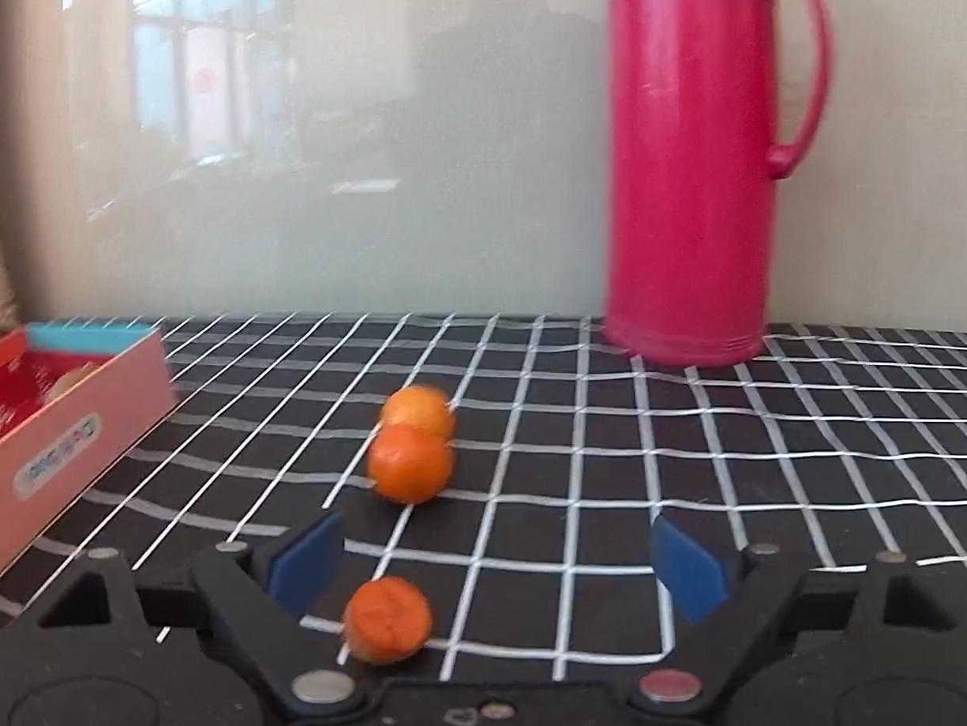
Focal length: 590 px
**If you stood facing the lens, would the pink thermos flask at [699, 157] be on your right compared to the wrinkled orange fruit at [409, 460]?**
No

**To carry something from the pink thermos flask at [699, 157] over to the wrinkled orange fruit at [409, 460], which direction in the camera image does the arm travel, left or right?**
Left

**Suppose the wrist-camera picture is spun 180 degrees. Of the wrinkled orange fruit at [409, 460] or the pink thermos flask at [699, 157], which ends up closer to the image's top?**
The wrinkled orange fruit

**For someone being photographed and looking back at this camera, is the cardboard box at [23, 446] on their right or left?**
Right

